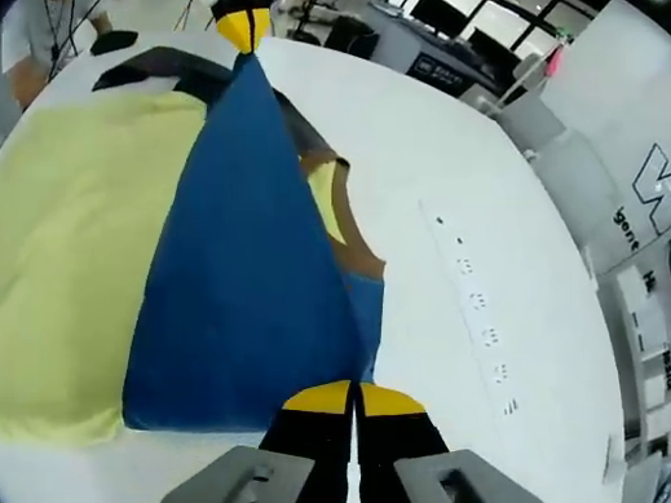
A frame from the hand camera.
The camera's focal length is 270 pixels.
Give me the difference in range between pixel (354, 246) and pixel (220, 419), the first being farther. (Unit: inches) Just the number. 4.0
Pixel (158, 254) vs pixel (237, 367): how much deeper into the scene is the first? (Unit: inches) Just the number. 1.2
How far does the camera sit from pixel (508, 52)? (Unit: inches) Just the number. 80.6
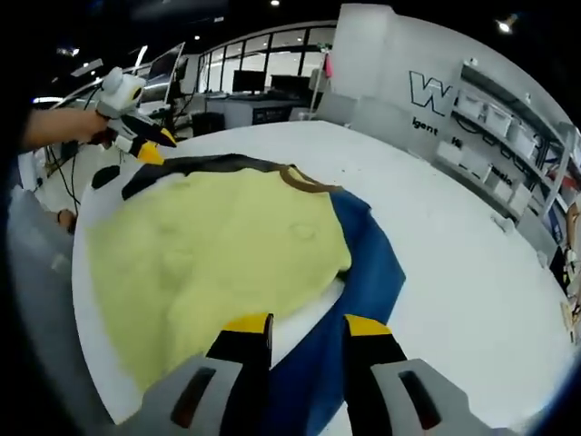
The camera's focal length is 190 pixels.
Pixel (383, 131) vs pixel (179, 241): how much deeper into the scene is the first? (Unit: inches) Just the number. 41.9
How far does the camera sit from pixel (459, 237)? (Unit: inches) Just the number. 12.5
